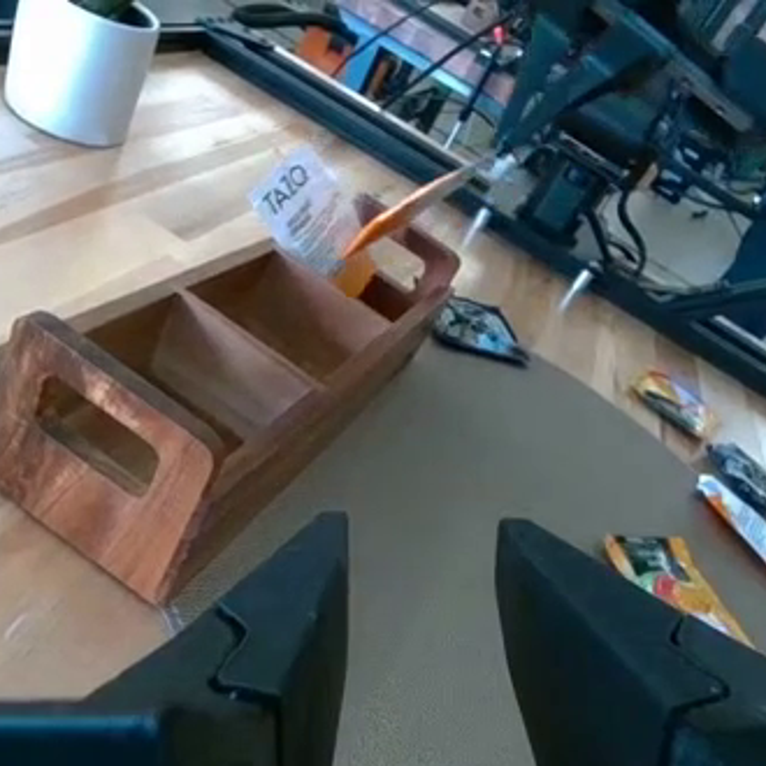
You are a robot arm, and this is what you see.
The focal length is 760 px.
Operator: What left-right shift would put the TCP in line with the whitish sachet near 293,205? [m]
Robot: Left 0.046 m
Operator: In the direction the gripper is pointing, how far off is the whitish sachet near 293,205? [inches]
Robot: Approximately 10.5 in
